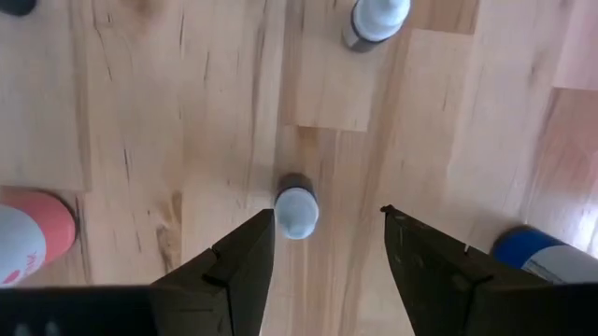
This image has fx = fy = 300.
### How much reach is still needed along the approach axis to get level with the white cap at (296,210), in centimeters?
Roughly 0.9 centimeters.

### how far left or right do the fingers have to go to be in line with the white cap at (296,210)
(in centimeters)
About 1.3 centimeters to the left, I think.

